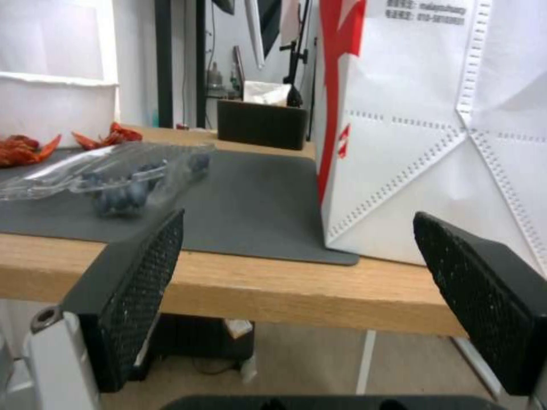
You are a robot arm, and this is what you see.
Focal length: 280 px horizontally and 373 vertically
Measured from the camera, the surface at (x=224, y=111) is 709 millimetres away.
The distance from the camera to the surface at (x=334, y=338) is 1377 millimetres.
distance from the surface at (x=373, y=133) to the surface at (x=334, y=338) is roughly 1291 millimetres
